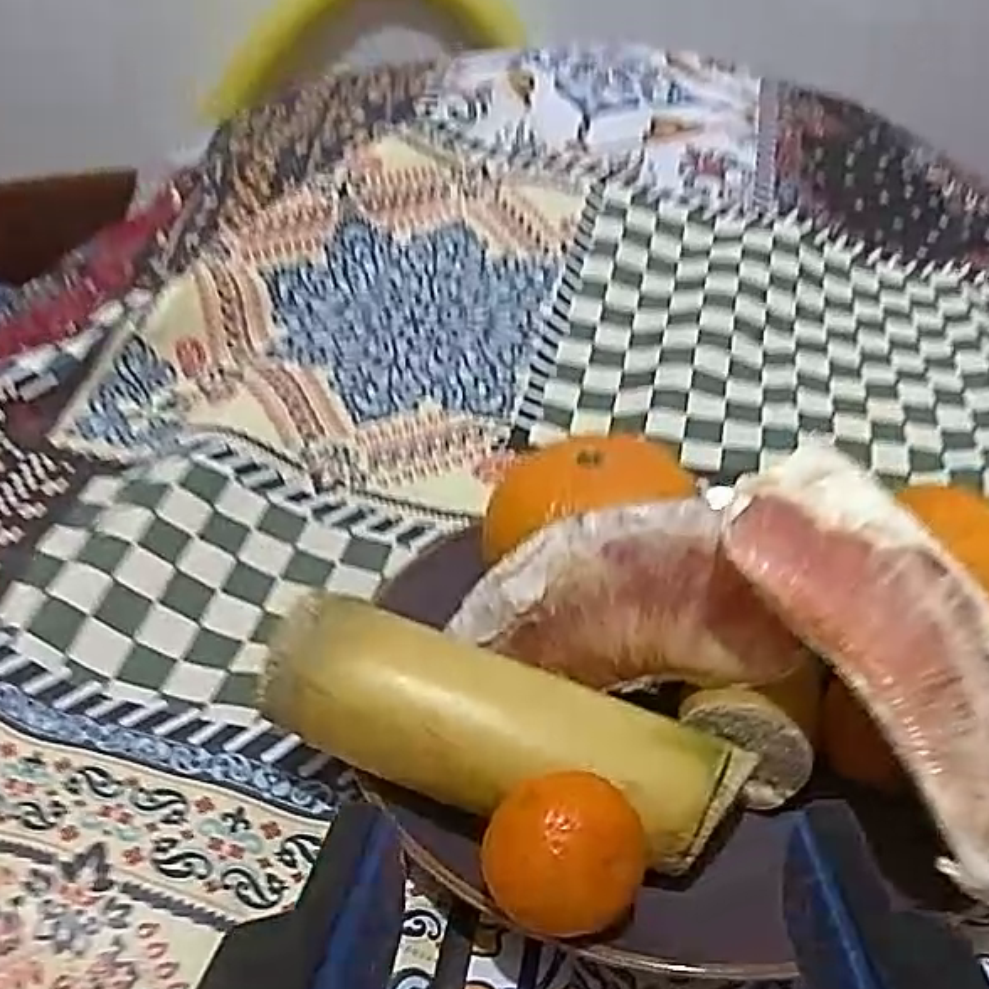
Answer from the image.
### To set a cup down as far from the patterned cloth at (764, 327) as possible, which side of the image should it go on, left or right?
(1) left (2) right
(1) left

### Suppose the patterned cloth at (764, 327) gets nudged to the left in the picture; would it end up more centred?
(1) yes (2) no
(1) yes

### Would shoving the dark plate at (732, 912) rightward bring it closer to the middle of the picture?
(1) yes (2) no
(2) no

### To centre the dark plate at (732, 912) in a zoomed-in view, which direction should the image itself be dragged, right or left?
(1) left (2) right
(1) left

